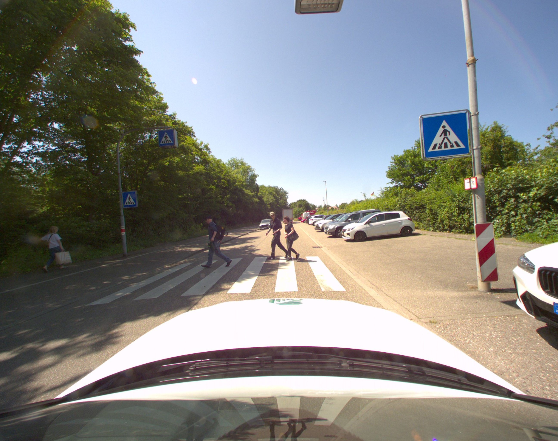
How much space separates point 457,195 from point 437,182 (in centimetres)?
885

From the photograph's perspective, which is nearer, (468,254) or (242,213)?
(468,254)

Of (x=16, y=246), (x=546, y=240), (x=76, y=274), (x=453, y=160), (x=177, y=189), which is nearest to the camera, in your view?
(x=546, y=240)

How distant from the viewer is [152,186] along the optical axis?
52.0ft

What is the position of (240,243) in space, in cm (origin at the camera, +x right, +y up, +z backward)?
(-282, -161, -1389)

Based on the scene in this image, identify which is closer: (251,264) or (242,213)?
(251,264)

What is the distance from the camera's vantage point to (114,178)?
11549mm

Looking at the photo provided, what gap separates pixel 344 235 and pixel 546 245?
372 inches

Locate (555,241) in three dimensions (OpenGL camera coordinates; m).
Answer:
(3.22, -0.25, -2.46)

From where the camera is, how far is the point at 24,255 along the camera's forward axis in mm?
7978

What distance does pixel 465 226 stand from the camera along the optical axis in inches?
386

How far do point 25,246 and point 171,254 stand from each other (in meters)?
5.79

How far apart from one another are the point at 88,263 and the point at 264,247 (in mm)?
7648

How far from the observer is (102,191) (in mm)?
10805

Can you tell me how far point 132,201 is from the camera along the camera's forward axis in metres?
10.1

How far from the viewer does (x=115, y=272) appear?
720 cm

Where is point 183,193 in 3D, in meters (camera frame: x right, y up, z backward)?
(-9.86, 2.53, -20.73)

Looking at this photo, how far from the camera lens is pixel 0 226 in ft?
27.3

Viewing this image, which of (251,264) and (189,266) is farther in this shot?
(189,266)

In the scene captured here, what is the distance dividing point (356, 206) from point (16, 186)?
27174mm

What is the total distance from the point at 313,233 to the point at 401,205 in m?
7.47

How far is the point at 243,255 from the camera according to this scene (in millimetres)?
9090

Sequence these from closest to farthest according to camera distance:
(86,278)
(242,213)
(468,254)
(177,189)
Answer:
(468,254) → (86,278) → (177,189) → (242,213)
